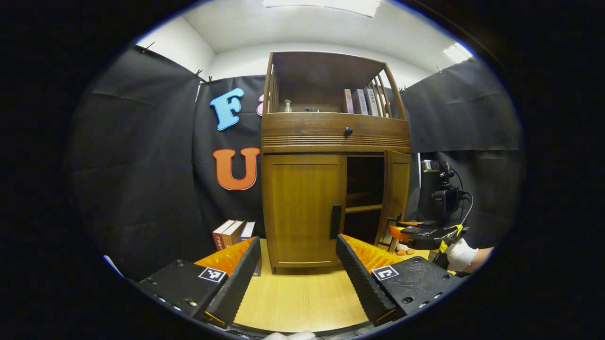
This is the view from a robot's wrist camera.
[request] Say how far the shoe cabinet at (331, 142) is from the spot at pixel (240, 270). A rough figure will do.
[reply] 431 mm.
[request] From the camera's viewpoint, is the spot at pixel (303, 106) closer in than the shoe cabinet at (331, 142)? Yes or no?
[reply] No.
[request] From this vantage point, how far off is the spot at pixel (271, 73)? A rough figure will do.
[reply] 455 mm.
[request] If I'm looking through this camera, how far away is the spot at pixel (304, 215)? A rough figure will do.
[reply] 465 mm.
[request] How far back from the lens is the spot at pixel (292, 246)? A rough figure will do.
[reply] 477 mm.
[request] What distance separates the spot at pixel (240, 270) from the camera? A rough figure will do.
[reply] 80 mm.
